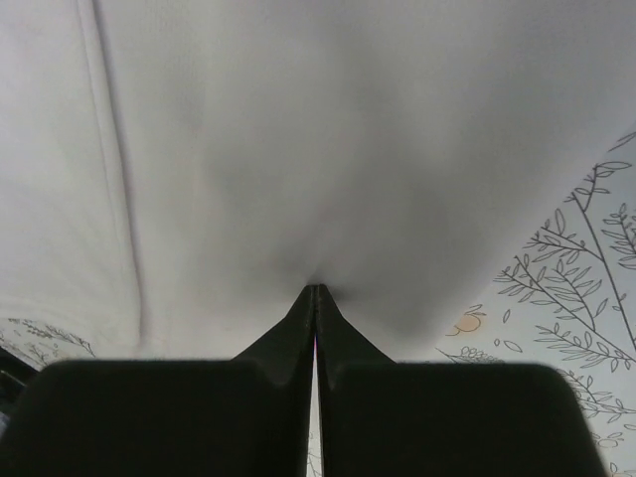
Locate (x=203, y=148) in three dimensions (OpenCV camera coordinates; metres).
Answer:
(-0.036, -0.029, 0.120)

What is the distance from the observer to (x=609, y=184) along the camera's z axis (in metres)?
0.101

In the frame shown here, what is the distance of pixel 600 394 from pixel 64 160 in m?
0.224

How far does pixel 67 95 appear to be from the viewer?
11.6cm

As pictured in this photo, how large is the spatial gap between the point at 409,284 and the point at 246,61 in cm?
8.8

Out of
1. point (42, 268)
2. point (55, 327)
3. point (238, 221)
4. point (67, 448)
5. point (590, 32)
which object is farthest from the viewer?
point (55, 327)

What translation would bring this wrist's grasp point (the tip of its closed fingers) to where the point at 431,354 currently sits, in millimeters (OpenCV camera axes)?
(49, 27, 13)

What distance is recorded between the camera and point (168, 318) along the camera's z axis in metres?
0.185

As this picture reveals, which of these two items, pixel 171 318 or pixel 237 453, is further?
pixel 171 318

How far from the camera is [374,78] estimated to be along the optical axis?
96mm

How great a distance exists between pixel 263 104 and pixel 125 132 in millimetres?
48

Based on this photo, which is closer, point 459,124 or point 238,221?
point 459,124

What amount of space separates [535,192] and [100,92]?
0.128m

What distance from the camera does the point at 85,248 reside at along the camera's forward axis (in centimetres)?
16.3

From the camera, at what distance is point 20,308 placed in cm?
20.6

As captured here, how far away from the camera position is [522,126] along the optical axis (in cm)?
9.7

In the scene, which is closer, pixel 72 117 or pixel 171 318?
pixel 72 117

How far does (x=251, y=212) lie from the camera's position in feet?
0.434

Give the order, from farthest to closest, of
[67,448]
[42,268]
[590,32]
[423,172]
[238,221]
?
[42,268] > [238,221] > [423,172] > [590,32] > [67,448]

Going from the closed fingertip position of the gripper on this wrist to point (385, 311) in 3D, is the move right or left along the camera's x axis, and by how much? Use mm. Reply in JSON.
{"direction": "right", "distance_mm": 27}

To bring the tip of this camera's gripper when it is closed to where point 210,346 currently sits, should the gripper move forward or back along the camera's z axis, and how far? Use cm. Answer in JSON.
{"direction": "forward", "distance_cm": 4.4}

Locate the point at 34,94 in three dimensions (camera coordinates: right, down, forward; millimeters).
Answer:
(-87, -45, 119)

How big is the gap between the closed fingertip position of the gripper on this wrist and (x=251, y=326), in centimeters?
4.2

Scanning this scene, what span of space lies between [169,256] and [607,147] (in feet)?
0.486

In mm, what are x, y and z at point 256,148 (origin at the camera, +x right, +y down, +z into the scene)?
(-18, -28, 116)

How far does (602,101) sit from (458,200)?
0.132 ft

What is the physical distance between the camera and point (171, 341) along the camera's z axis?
0.198 metres
